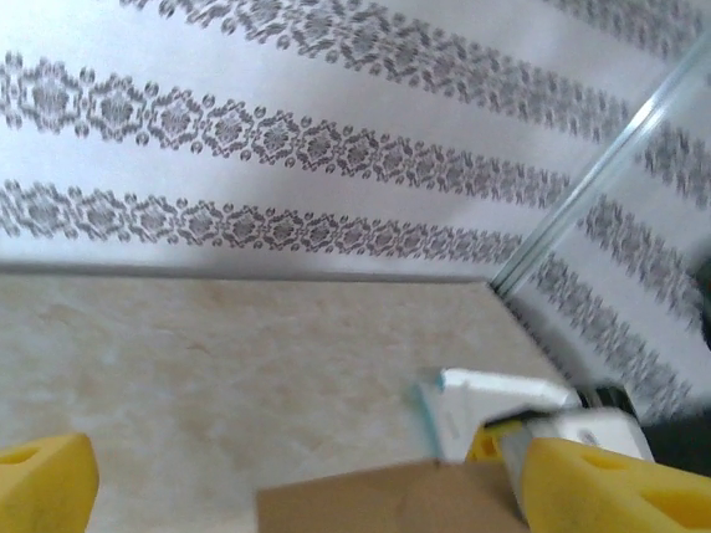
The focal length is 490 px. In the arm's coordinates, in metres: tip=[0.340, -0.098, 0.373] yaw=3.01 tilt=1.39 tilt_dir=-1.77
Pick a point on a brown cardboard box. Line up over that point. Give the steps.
Brown cardboard box: pixel (430, 517)
Where the gripper would land: below the image
Offset right in the image ~ 0.098 m
Offset up in the image ~ 0.055 m
Image right, in the arm's axes = (cos(yaw), sin(yaw)) = (cos(3.01), sin(3.01)) = (-0.991, 0.131)
Image up, in the arm's axes = (-sin(yaw), cos(yaw)) = (-0.131, -0.991)
Move = offset right * image right + offset up * image up = 0.098 * (-0.991, 0.131) + 0.055 * (-0.131, -0.991) = (-0.104, -0.042) m
New position = tip + move = (0.340, -0.098) + (-0.104, -0.042) = (0.236, -0.140) m
Distance to move = sqrt((-0.104)**2 + (-0.042)**2) = 0.112 m
Lined up before the move (within 0.02 m)? 0.112 >= 0.02, so no
